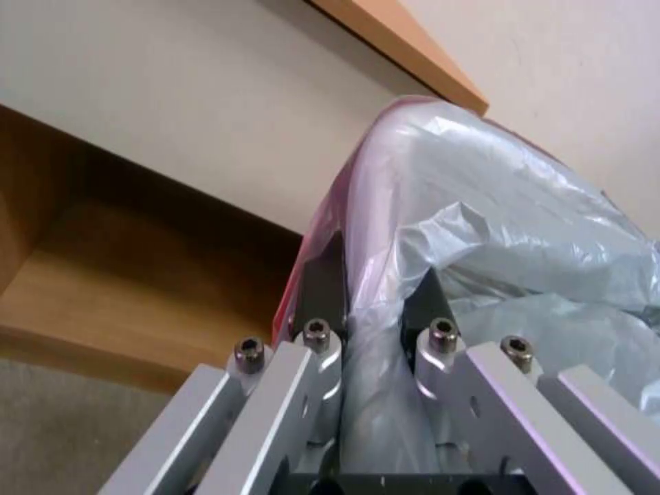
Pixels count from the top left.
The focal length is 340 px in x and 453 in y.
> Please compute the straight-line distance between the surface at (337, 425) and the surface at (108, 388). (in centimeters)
They're about 47.1cm apart.
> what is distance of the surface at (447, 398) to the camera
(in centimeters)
Estimated at 9.0cm.
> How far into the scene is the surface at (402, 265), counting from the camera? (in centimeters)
About 11.4cm.
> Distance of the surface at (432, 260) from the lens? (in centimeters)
It's about 12.2cm away.
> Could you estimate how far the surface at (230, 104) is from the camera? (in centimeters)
Close to 26.8cm.
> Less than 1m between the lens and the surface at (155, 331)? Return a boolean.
true
